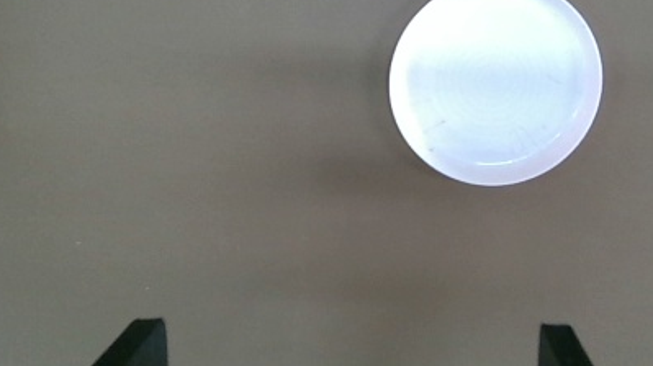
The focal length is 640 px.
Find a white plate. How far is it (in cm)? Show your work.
Location: (496, 74)
Edges: (420, 156), (571, 6)
Span in the image = √((571 − 420)² + (156 − 6)²) = 213 px
Physical span ≈ 18.5 cm
Depth = focal length × physical span ÷ span in the image = 640 × 18.5 ÷ 213 = 55.6 cm
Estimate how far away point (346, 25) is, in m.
0.558
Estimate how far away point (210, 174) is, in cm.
58.8
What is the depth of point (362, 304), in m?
0.618
